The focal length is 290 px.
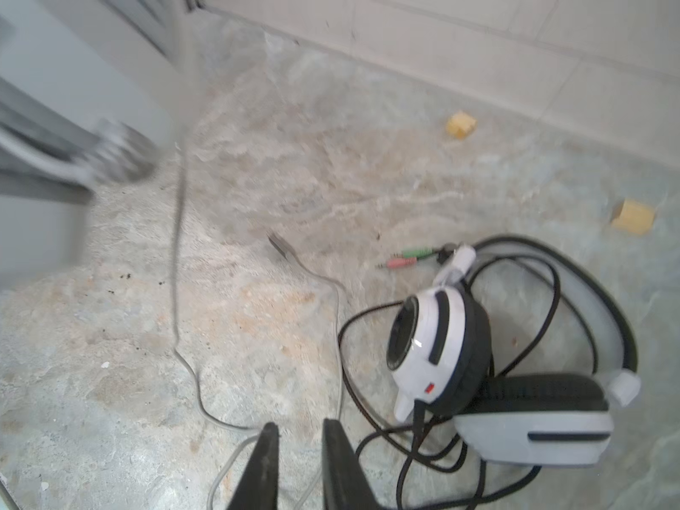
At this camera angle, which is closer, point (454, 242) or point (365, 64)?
point (454, 242)

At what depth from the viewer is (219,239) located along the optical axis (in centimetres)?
36.2

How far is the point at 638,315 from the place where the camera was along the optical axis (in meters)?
0.347

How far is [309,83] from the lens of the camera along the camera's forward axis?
0.509m

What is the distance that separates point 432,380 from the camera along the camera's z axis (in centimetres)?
22.1

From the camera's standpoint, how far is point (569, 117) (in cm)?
48.1

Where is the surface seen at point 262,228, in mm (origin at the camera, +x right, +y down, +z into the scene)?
(-105, -32, 372)

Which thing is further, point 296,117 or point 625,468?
point 296,117

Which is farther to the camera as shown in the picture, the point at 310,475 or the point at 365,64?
the point at 365,64

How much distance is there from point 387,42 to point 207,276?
0.476m

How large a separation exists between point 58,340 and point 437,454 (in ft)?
1.395

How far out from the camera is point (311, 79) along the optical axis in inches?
20.21

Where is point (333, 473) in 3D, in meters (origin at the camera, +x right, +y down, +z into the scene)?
(-0.002, 0.051, 0.068)

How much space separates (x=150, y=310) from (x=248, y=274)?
0.404 feet

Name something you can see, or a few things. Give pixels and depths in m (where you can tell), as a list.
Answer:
- black-and-white headset (433,349): 0.226 m
- green plug (414,253): 0.359 m
- grey cable (176,282)

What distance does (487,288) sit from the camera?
1.150 ft

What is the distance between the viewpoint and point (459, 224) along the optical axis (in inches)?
15.30

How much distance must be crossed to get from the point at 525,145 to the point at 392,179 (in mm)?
194
